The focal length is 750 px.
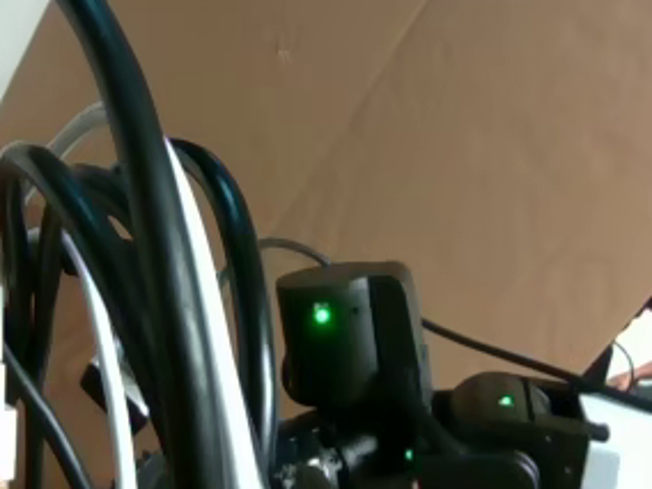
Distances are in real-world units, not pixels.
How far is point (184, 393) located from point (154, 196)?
0.062 feet

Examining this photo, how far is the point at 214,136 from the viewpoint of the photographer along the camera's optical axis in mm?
948

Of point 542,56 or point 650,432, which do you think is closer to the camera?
point 650,432

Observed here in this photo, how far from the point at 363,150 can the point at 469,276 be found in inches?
7.85

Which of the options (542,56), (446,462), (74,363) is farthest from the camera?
(542,56)

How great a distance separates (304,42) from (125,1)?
0.241 m

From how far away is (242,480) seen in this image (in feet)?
0.230

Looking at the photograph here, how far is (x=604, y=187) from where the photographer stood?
0.882 metres

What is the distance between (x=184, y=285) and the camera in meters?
0.069

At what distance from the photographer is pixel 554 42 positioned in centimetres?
86.1

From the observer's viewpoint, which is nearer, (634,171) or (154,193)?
(154,193)

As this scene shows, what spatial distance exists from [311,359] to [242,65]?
631mm

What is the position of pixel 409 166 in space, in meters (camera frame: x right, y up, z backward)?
(0.097, 0.094, -0.914)

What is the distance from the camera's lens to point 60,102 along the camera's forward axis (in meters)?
0.976

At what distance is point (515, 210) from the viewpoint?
90.3cm

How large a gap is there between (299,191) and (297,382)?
0.585 metres

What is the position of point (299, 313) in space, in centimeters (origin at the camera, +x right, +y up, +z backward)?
(-1.4, -3.3, -36.3)

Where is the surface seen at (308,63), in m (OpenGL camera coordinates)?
(-0.023, 0.220, -0.910)

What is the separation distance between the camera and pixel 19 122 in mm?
994

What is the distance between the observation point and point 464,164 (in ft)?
2.964

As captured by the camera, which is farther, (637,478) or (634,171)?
(634,171)

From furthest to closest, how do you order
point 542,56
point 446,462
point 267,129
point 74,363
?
point 267,129
point 542,56
point 74,363
point 446,462

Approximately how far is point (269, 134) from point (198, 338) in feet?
2.893
